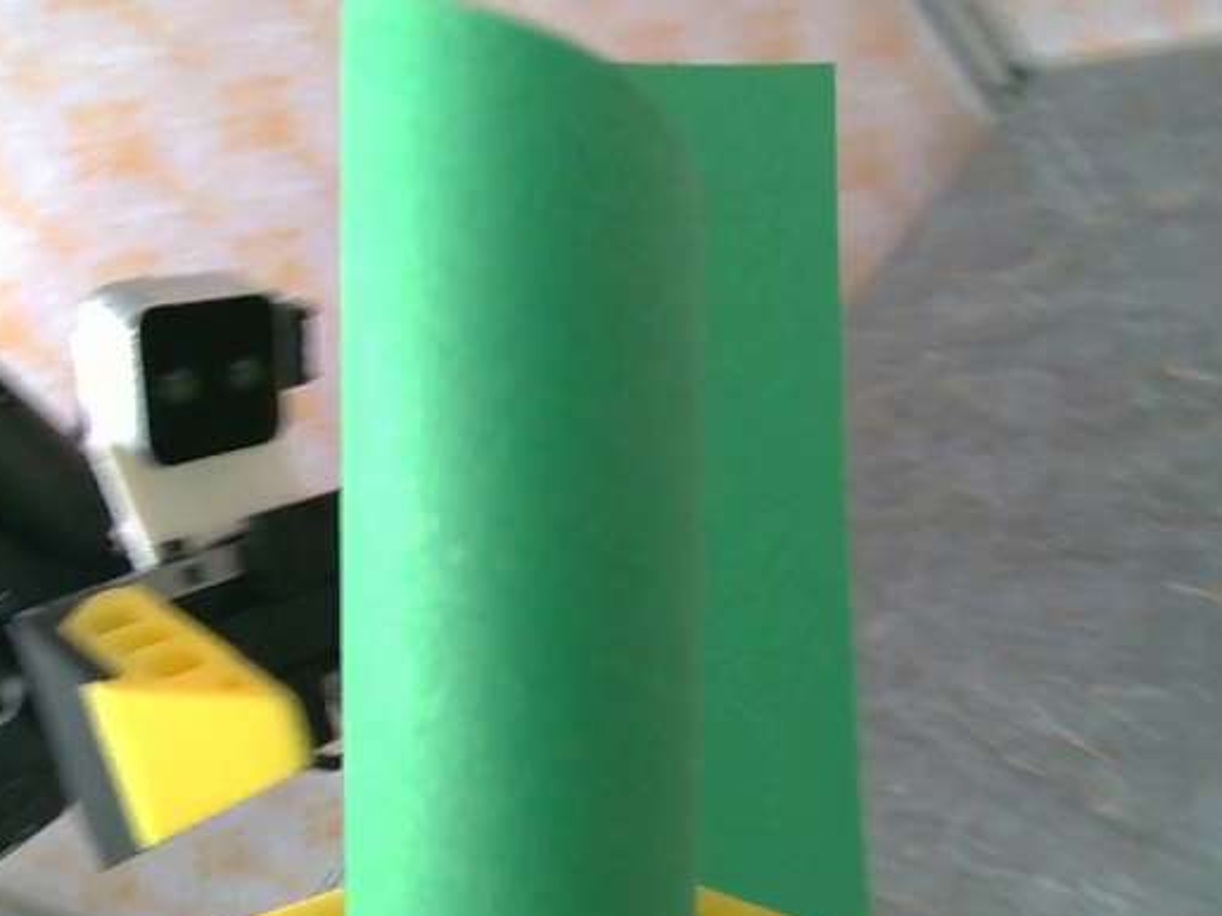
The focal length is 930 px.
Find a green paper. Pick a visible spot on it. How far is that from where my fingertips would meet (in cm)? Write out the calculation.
Where the fingertips would meet: pixel (528, 910), depth ≈ 9.3 cm
Green paper: pixel (523, 238), depth ≈ 4.7 cm
Ahead = object depth - fingertip depth = 4.7 - 9.3 = -4.6 cm
Right of the fingertips ≈ 0.0 cm
Down from the fingertips ≈ -5.2 cm
Total distance = √(ahead² + right² + down²) = √((-4.6)² + 0.0² + (-5.2)²) = 6.9 cm
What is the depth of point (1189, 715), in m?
0.365
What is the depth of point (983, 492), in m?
0.506
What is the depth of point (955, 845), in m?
0.410
